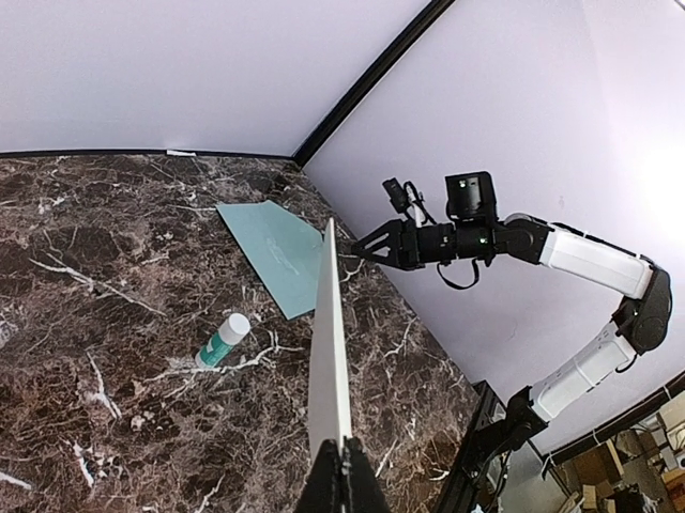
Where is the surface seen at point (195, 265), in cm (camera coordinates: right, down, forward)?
(-18.2, 1.0, 46.2)

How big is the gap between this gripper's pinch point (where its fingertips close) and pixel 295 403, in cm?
35.9

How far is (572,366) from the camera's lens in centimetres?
49.1

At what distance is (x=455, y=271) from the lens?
0.797 meters

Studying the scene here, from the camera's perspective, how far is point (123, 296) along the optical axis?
0.360m

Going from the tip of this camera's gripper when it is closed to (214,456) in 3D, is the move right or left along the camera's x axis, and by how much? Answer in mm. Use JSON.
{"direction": "left", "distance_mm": 120}

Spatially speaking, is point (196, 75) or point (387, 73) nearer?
point (196, 75)

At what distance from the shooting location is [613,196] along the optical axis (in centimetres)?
58.7

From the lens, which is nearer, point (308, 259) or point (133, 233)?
point (133, 233)

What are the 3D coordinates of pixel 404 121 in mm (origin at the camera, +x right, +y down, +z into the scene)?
(163, -317, 801)

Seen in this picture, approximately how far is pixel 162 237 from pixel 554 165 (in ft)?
2.386

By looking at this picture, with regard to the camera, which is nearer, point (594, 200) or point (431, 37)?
point (594, 200)

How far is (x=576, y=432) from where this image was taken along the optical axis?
68.8cm

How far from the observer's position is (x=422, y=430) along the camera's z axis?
1.772 feet

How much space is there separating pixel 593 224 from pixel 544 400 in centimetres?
37.1

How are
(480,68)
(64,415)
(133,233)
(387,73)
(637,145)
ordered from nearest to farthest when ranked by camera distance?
(64,415) < (133,233) < (637,145) < (480,68) < (387,73)

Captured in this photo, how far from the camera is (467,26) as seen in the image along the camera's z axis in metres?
0.676

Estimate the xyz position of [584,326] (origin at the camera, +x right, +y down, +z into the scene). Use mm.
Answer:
(542, 148, 656)

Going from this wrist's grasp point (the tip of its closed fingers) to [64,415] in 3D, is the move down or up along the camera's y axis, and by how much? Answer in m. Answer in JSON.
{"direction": "down", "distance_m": 0.083}

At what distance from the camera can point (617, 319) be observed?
1.454 feet

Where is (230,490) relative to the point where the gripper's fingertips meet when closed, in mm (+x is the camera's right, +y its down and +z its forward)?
(-103, 172, 207)

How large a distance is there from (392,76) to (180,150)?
51.2 centimetres

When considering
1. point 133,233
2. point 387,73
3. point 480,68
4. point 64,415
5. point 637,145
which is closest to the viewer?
point 64,415

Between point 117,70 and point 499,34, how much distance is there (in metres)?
0.739

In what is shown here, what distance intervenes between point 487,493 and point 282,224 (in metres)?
0.618

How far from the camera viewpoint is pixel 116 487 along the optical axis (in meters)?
0.232

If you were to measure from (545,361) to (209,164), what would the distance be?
2.678ft
